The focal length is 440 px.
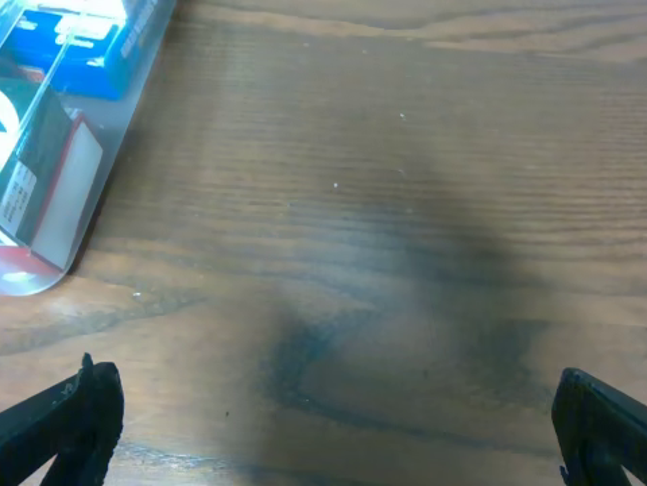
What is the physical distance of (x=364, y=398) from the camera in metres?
0.179

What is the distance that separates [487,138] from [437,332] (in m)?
0.119

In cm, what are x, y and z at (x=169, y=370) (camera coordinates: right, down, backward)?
(-6.4, 5.3, -18.2)

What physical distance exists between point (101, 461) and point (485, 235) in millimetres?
185

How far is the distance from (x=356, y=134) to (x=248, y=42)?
0.097 m

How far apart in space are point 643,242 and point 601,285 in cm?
3.8

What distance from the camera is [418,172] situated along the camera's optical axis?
0.761 ft

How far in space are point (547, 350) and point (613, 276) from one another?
55 millimetres

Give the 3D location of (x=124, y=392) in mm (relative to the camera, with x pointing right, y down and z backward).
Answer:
(-80, 60, -177)

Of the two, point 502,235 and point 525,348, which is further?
point 502,235

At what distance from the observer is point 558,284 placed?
20.5cm

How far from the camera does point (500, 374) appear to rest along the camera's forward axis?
18.5cm

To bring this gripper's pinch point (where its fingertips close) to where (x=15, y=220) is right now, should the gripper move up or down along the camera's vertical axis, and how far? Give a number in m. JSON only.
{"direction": "up", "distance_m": 0.043}

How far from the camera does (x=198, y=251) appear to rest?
0.680 feet

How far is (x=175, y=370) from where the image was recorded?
182 millimetres

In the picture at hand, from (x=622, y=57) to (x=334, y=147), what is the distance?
0.208 m

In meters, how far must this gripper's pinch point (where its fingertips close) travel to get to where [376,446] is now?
0.091

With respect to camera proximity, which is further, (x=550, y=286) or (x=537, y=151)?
(x=537, y=151)

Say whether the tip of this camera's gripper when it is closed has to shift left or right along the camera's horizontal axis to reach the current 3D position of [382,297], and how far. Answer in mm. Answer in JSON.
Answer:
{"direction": "right", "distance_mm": 24}

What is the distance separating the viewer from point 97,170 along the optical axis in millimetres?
217

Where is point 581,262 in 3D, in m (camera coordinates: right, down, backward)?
(0.127, 0.010, -0.210)

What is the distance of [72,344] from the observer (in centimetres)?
18.6

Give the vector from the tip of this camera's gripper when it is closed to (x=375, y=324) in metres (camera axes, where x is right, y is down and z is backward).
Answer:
(0.020, 0.002, -0.098)

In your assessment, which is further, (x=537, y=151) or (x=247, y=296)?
(x=537, y=151)

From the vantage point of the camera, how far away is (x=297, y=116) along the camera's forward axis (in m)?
0.247

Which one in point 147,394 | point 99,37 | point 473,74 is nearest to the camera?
point 147,394

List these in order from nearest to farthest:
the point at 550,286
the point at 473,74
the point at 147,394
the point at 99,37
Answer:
the point at 147,394, the point at 550,286, the point at 99,37, the point at 473,74
